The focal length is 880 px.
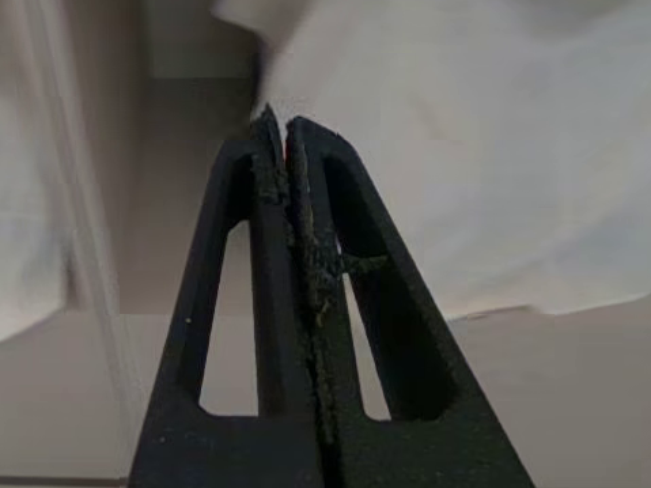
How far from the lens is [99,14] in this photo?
66.7 cm

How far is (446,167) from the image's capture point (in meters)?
0.79

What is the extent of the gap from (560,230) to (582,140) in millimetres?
86

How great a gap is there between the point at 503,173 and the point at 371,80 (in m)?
0.15

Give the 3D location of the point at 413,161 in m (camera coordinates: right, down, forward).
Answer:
(0.074, -0.073, 0.782)

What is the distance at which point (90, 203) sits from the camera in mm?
693

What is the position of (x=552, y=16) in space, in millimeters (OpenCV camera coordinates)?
(172, -176, 700)

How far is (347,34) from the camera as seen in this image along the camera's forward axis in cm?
69.2

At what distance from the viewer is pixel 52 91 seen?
1.972ft

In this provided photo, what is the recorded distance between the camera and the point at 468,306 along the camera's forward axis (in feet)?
2.76

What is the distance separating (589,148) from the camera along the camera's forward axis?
77.3 cm

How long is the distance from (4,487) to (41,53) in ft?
2.36

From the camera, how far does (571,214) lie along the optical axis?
80.4cm

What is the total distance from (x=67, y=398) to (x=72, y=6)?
496 mm

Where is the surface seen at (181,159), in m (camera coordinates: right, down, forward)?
(-0.155, -0.091, 0.936)

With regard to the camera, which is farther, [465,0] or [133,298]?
[133,298]

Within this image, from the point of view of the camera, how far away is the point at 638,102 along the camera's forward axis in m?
0.75

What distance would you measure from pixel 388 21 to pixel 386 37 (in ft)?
0.05

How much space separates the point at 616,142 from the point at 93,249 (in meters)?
0.45

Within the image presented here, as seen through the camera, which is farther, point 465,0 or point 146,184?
point 146,184
